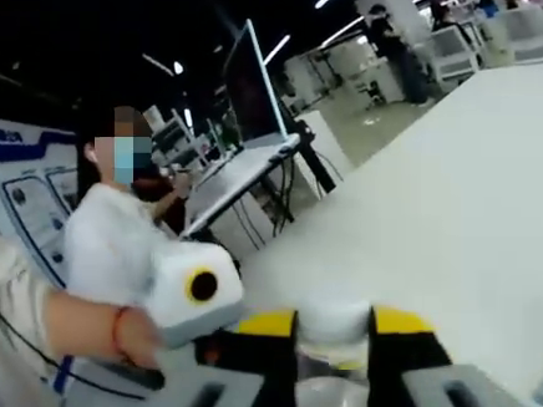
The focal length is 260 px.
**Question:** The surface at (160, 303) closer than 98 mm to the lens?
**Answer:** No.

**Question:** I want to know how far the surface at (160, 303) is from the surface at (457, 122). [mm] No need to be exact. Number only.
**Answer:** 611

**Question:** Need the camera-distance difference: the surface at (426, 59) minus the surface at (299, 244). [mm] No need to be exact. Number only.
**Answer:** 2176

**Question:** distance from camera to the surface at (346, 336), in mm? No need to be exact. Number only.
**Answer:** 102

